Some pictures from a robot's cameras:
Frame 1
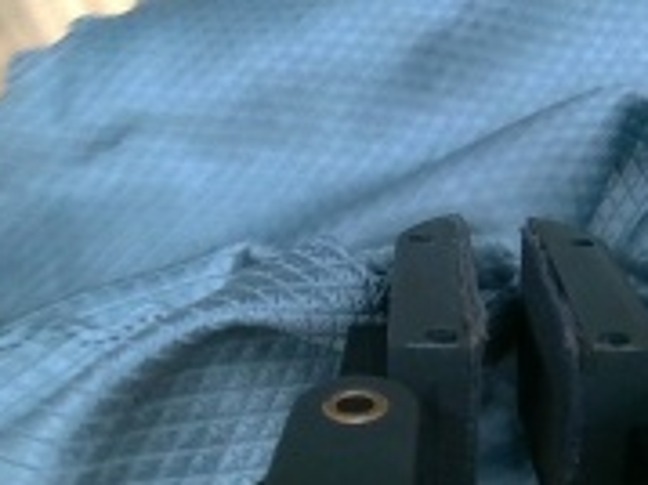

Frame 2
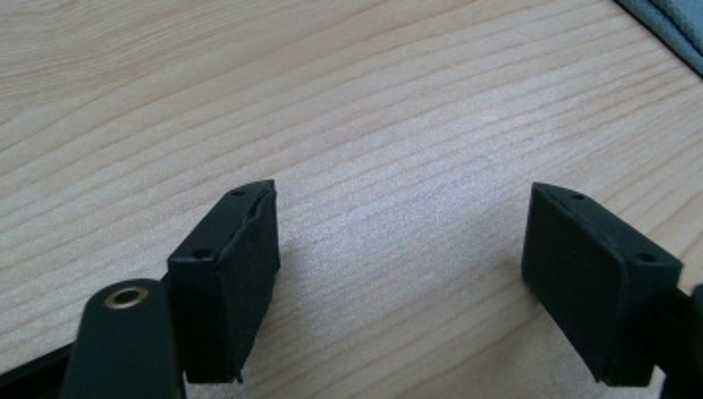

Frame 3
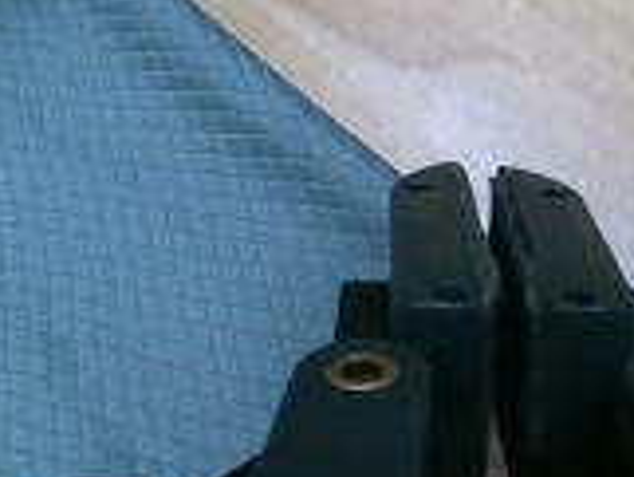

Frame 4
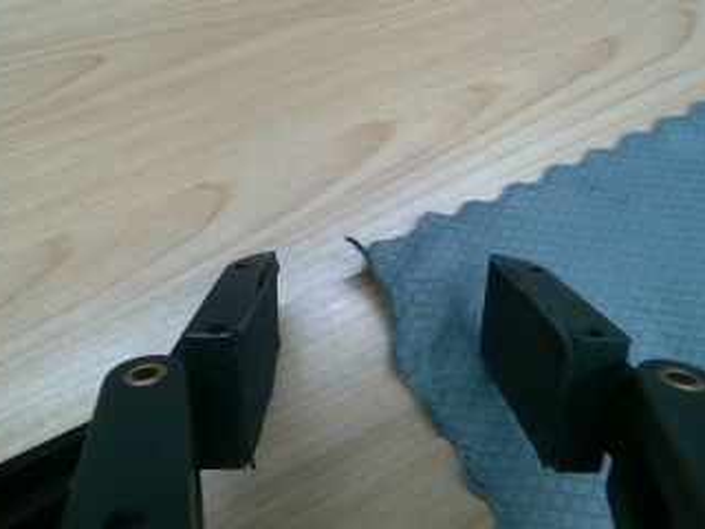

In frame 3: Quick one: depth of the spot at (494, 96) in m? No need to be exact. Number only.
0.13

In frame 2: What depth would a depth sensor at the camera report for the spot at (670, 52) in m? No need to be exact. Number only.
0.14

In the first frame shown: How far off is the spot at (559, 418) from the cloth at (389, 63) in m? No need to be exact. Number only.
0.08

